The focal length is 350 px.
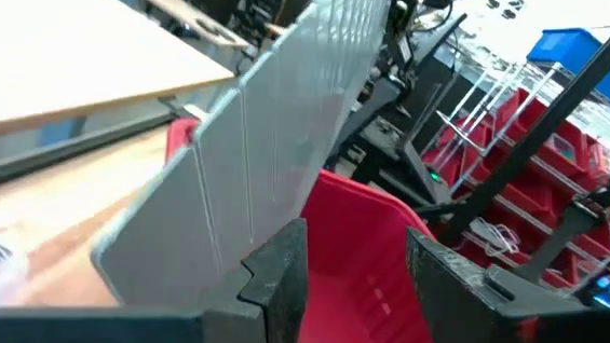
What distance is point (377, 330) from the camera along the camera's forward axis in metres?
0.569

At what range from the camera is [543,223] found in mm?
2256

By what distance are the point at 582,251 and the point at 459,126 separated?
121.7 centimetres

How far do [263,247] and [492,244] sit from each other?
252.7 cm

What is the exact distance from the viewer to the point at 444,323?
2.99 inches

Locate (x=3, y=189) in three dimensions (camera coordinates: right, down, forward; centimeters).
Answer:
(-40.3, 2.4, 48.3)

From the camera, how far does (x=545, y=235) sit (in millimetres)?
2313

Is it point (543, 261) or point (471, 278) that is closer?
point (471, 278)

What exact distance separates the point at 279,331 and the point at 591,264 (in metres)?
3.037

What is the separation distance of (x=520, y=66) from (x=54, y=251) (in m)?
2.764

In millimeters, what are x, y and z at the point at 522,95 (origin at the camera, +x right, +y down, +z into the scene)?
(1416, -497, 2202)

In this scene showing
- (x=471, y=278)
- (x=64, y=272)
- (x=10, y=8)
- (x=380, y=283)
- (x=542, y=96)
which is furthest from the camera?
(x=542, y=96)

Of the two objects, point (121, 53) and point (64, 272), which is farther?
point (121, 53)

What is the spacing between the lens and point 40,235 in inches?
18.00

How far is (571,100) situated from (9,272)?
2.999 ft

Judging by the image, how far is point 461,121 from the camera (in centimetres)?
300.4

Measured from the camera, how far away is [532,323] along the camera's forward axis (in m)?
0.047

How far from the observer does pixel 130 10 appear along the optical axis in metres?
1.332

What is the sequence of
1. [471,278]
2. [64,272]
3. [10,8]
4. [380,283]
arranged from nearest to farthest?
[471,278] < [64,272] < [380,283] < [10,8]

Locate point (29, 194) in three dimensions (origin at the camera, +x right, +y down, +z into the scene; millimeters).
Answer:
(-381, 32, 498)

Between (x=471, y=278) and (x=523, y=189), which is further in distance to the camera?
(x=523, y=189)

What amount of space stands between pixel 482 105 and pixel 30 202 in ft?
9.321

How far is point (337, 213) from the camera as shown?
1.936 feet
